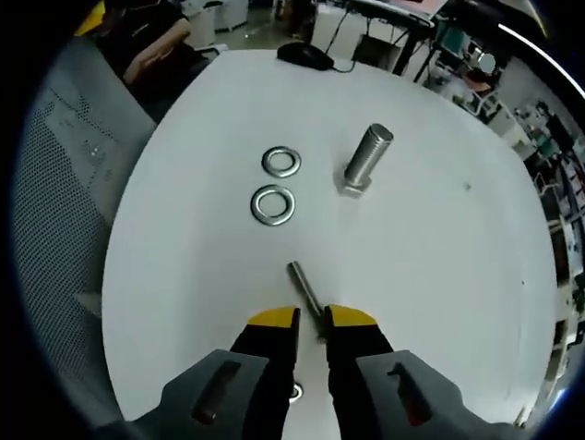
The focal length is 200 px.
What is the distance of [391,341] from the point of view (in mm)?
119

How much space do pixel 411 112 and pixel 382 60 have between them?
6.597ft

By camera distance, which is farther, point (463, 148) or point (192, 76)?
point (192, 76)

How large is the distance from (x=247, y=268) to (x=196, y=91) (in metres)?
0.270

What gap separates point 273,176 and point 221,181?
0.047 meters

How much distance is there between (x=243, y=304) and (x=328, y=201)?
106 millimetres

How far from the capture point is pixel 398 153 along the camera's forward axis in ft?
0.649

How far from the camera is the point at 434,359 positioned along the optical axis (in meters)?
0.110

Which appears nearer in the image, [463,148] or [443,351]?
[443,351]

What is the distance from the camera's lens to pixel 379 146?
0.116m

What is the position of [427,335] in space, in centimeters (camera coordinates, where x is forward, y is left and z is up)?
(12.1, -12.0, -10.5)

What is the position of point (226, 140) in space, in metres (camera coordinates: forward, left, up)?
(0.181, 0.069, 0.081)

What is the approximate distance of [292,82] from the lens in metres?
0.239

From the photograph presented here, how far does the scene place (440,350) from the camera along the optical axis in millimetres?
113

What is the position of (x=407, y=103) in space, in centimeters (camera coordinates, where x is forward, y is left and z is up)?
(25.9, -20.3, 21.1)

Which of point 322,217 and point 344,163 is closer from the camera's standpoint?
point 322,217

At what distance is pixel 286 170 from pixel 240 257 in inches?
3.34

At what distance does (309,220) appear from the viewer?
15.5cm

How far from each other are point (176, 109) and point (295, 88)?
171mm

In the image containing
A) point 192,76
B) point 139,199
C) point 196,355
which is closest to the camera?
point 196,355

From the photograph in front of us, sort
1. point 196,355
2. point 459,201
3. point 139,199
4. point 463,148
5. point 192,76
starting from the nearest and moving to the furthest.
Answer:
1. point 196,355
2. point 139,199
3. point 459,201
4. point 463,148
5. point 192,76

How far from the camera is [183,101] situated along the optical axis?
0.210 metres

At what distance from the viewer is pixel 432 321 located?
0.413ft
